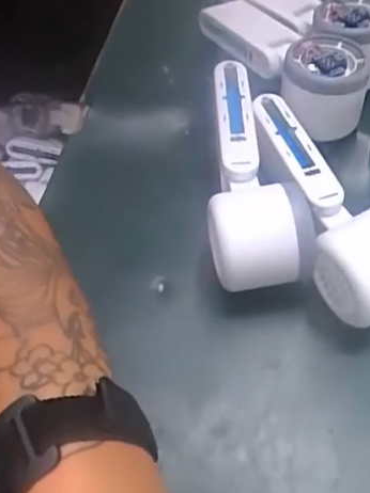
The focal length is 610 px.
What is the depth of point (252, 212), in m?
0.372
